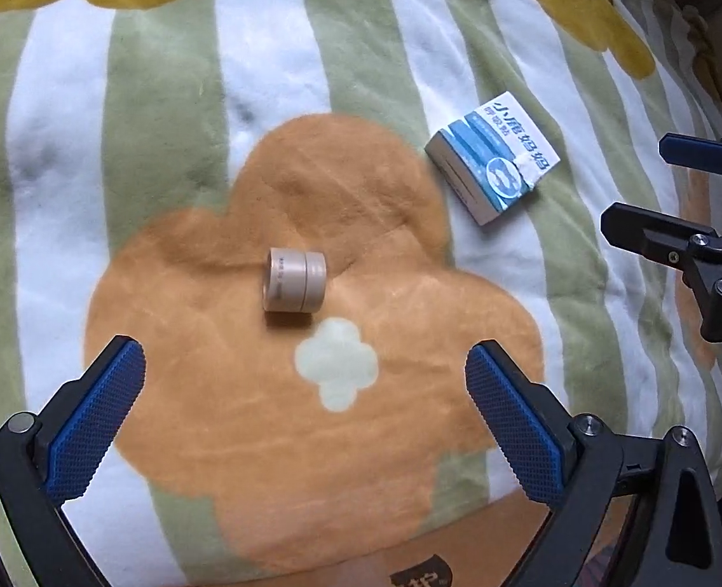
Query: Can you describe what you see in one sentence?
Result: A small beige cylinder and a blue and white box rest on a soft striped fabric with a large orange flower design, with black and blue gripper fingers in the foreground.
Query: How far into the scene is the fleece blanket at pixel (x=180, y=109), counting from the camera? [meters]
Result: ~0.193 metres
Query: How far is point (x=234, y=479) from where the picture was taken? [meters]
Result: ~0.198 metres
Query: Which sits in front relative to the camera, point (x=18, y=144) or point (x=602, y=20)?
Result: Point (x=18, y=144)
Query: Depth estimate for point (x=208, y=232), please. [meters]
Result: ~0.203 metres
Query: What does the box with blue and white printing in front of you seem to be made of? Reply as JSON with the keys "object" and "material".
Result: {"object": "box with blue and white printing", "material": "cardboard"}
